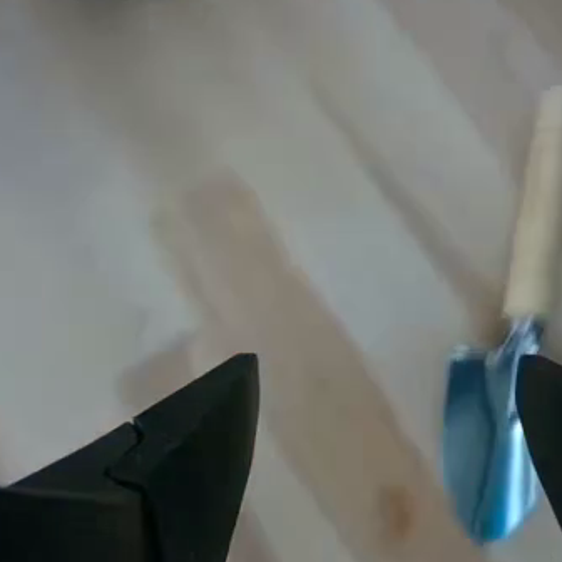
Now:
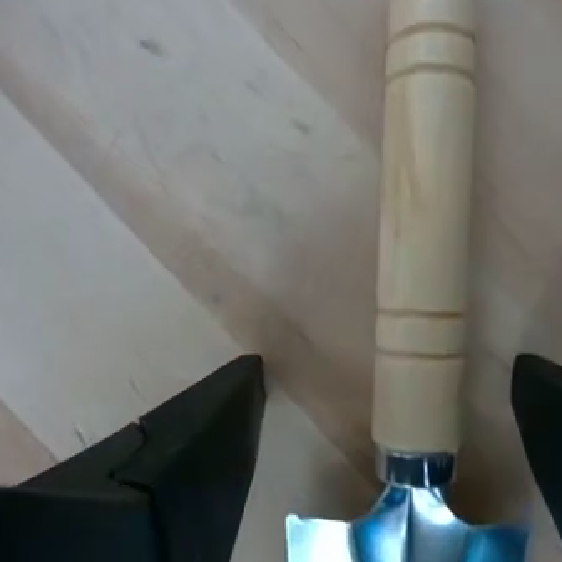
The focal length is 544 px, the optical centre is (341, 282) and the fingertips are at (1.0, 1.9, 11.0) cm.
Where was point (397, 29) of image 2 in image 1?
[536, 130]
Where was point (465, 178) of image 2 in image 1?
out of view
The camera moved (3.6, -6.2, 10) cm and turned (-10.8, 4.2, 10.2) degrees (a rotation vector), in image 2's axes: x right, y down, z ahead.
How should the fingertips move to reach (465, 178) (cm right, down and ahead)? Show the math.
In image 1: out of view, so can't triangulate
Estimated depth ≈ 9.0 cm
Right of the camera = (x - centre x) * depth / focal length = (465 - 341) * 9.0 / 544 = 2.1 cm
Down from the camera = (y - centre y) * depth / focal length = (178 - 282) * 9.0 / 544 = -1.7 cm
From the fingertips = (right, down, depth) - fingertips = (2.1, -1.7, 9.0) - (1.0, 1.9, 11.0) = (1.1, -3.6, -2.0) cm
Would closing now pinch that exact spot? no
